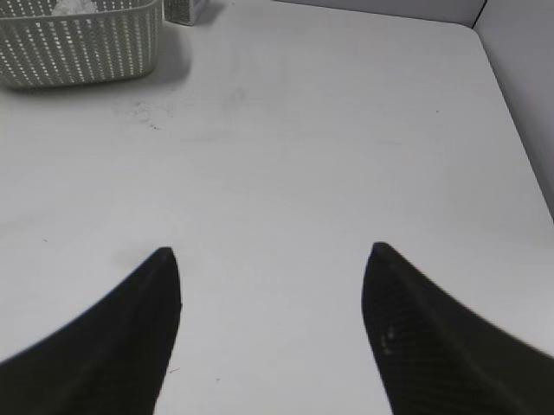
**Question:** The spot at <510, 142> or the spot at <263, 32>: which one is farther away from the camera? Use a full sentence.
**Answer:** Of the spot at <510, 142> and the spot at <263, 32>, the more remote from the camera is the spot at <263, 32>.

**Question:** Which object lies further away from the lens, the spot at <434, 156> or the spot at <199, 263>? Use a full sentence.
**Answer:** From the camera's viewpoint, the farther of the spot at <434, 156> and the spot at <199, 263> is the spot at <434, 156>.

**Question:** am i right that the spot at <477, 255> is further from camera than the spot at <302, 17>
Reply YES or NO.
**Answer:** NO.

